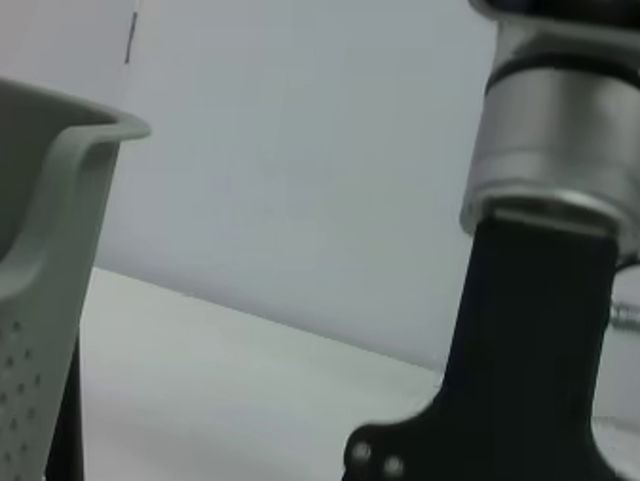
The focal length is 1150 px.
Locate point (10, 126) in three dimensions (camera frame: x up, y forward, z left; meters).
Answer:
(0.036, 0.370, 0.099)

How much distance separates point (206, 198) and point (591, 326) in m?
0.629

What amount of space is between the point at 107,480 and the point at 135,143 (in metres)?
0.420

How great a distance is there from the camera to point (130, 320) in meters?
0.828

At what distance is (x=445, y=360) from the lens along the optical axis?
893mm

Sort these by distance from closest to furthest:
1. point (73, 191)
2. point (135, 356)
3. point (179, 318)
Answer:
1. point (73, 191)
2. point (135, 356)
3. point (179, 318)

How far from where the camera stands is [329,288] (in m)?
0.907

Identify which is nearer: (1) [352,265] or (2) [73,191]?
(2) [73,191]

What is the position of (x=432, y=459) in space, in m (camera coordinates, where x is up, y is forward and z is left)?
(-0.060, 0.316, -0.031)

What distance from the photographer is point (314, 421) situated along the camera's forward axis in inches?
27.76

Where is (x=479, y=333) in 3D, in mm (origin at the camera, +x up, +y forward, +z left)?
(-26, 319, -44)

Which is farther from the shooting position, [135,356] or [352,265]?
[352,265]

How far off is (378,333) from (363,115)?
171 mm

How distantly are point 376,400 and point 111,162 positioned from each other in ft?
1.581

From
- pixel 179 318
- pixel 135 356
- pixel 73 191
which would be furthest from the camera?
pixel 179 318

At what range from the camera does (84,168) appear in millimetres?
296

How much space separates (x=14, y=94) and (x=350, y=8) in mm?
527

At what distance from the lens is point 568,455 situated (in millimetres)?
310

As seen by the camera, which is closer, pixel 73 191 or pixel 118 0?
pixel 73 191

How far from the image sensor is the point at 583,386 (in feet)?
1.028

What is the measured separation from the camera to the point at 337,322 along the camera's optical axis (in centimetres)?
91.0

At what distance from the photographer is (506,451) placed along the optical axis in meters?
0.312
